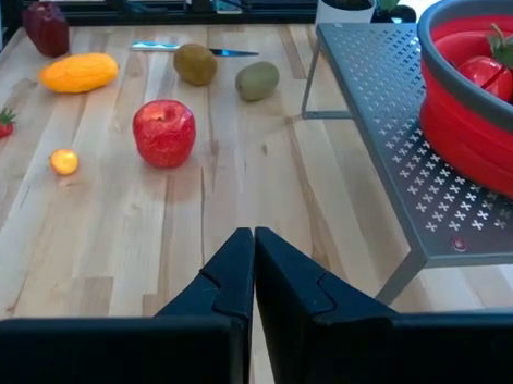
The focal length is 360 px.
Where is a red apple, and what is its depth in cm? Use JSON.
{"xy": [165, 119], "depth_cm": 40.7}
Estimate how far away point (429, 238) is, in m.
0.226
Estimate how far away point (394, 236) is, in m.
0.387
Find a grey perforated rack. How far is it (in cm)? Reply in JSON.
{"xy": [469, 227], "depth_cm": 23.1}
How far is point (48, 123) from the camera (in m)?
0.504
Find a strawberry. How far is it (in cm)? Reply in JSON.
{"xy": [0, 122], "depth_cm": 47.7}
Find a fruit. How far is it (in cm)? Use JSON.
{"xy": [84, 72], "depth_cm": 52.8}
